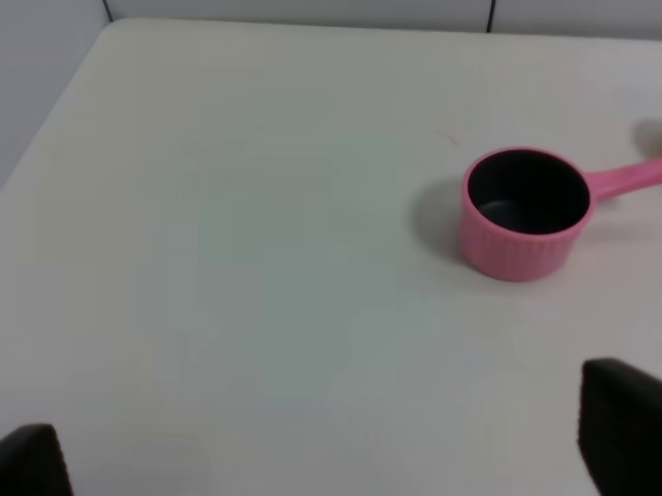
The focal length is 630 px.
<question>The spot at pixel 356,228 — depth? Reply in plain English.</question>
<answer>It's 0.489 m away.</answer>
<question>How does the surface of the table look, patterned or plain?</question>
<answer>The tabletop is plain, pale and smooth, with a slight sheen.</answer>
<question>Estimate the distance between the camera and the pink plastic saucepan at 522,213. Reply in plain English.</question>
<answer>0.465 m or so.</answer>
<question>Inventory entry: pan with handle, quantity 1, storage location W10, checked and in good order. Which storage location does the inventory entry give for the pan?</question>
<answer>W10</answer>
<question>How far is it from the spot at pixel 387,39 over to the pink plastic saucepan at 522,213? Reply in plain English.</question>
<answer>0.286 m</answer>
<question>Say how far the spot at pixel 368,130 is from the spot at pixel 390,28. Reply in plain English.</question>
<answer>Straight line: 0.172 m.</answer>
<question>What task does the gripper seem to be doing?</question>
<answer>It seems to be getting ready to pick up something from the table.</answer>
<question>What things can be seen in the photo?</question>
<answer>A pink toy-like pan with a handle, a pale table and dark gripper fingers</answer>
